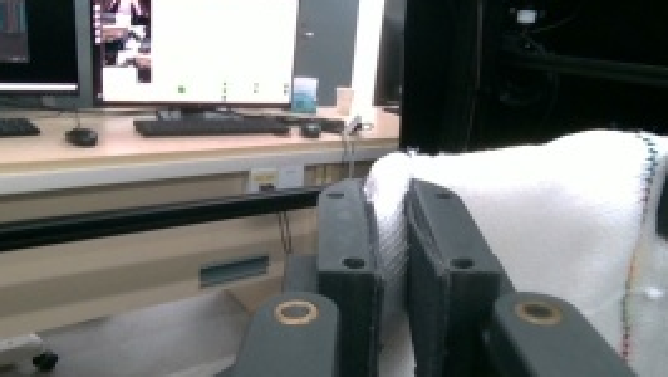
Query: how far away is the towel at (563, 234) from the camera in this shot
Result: About 13.7cm.
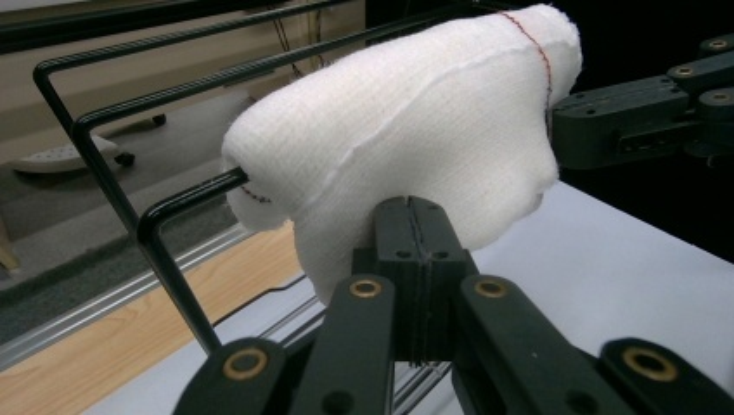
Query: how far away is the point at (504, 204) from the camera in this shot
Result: About 12.3cm.
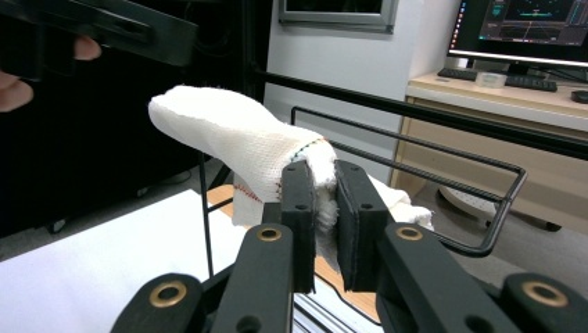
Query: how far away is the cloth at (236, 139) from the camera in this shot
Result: About 13.1cm.
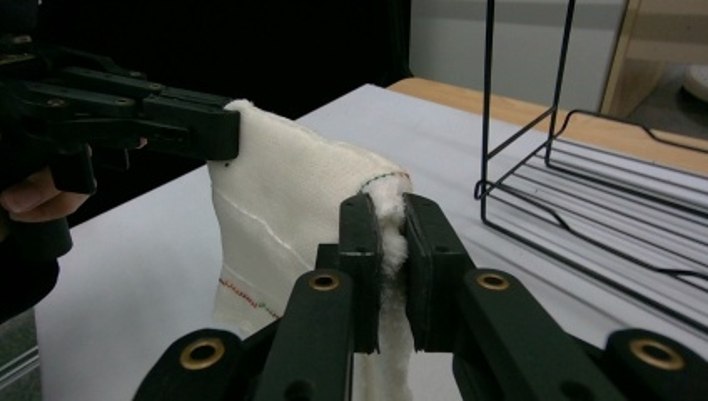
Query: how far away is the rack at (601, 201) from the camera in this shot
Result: About 31.0cm.
